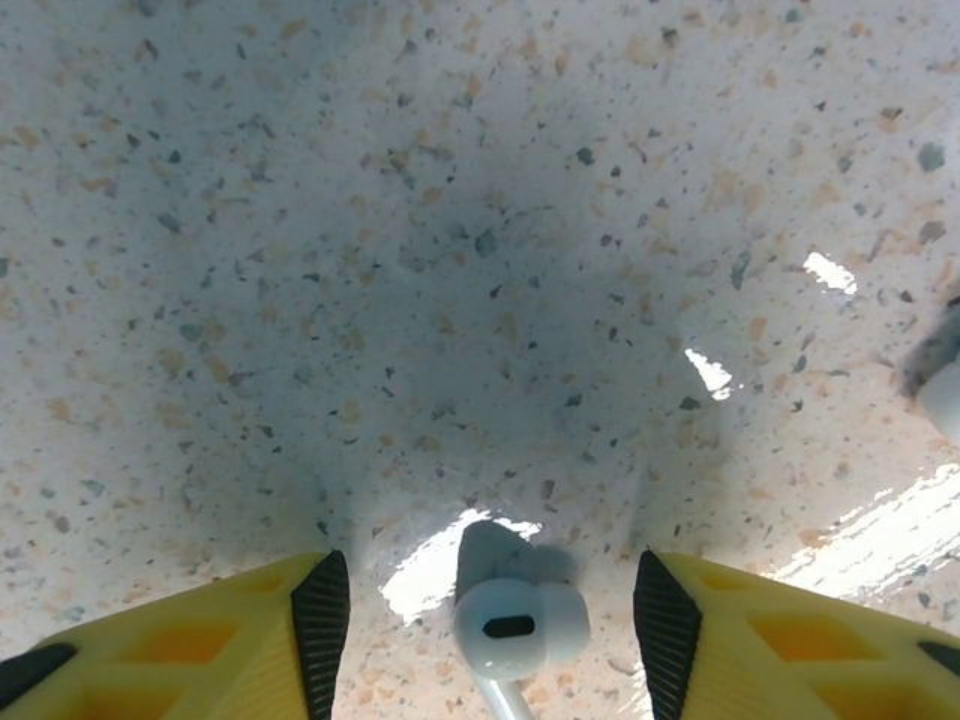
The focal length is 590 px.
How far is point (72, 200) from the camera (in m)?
0.081
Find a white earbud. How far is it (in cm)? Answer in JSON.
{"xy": [515, 626], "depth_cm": 9.0}
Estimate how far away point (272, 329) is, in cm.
8.7
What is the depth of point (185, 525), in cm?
9.7
